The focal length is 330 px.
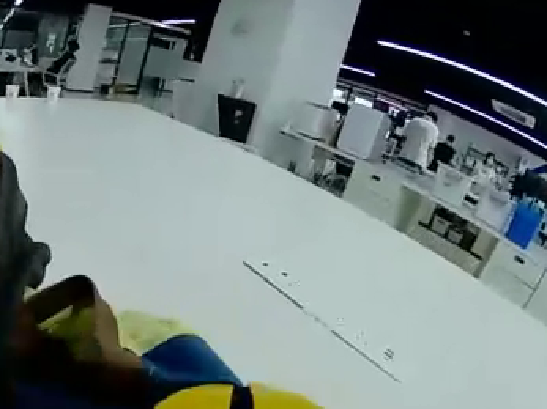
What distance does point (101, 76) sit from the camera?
5.70 meters

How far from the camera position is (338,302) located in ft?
1.57

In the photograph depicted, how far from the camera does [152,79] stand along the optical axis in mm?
5979

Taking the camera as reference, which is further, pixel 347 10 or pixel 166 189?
pixel 347 10

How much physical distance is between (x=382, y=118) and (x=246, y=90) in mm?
1269

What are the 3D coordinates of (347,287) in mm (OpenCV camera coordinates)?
(126, 137, 536)

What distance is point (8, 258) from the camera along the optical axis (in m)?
0.20

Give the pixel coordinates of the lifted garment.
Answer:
(29,346)

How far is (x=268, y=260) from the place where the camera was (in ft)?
1.76

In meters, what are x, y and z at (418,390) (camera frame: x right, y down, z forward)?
(0.188, 0.226, 0.338)

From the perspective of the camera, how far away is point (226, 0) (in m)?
3.04

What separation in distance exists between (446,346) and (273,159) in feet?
9.26

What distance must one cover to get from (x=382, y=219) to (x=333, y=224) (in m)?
1.64

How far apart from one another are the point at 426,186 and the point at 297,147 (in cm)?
136.5

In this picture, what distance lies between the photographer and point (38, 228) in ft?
1.28

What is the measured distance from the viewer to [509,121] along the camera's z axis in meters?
5.07

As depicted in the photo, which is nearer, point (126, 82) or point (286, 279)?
point (286, 279)
